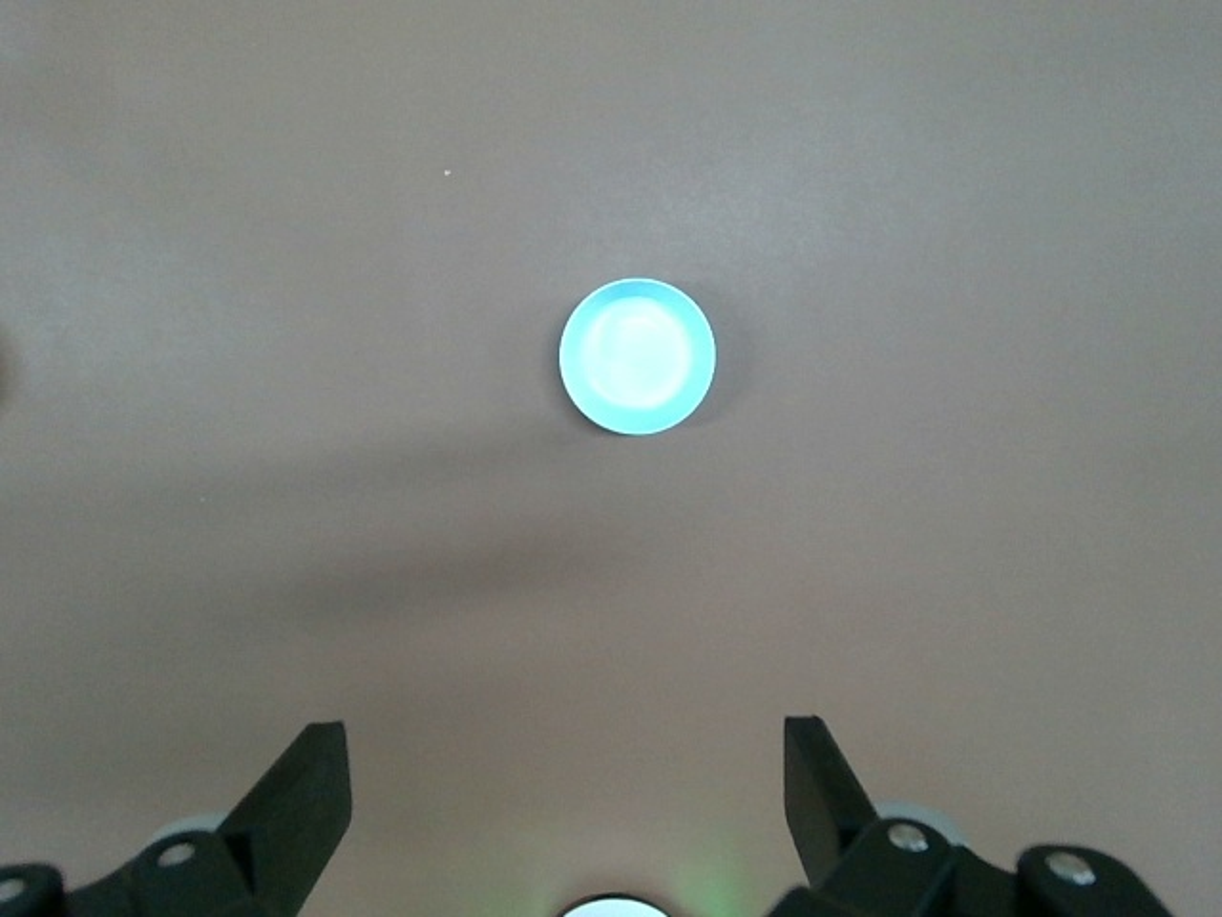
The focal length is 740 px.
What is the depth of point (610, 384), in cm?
61.1
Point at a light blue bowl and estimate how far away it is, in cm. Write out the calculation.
Position in the image: (638, 352)
Opposite edges: (560, 357), (715, 357)
Size in pixels = 715 - 560 = 155 px
Physical size ≈ 12.3 cm
Depth = focal length × physical size / size in pixels = 740 × 12.3 / 155 = 58.7 cm
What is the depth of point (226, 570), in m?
0.645
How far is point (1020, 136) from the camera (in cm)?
57.9
